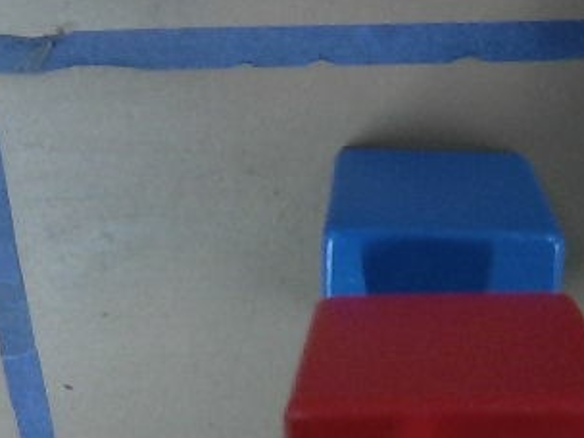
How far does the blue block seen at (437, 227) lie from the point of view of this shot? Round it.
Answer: About 7in
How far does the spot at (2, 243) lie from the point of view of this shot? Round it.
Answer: About 10in
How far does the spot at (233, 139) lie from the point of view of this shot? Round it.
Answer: About 9in
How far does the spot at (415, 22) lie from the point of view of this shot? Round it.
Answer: About 8in
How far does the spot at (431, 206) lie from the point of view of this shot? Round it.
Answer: About 7in
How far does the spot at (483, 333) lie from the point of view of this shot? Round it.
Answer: About 6in
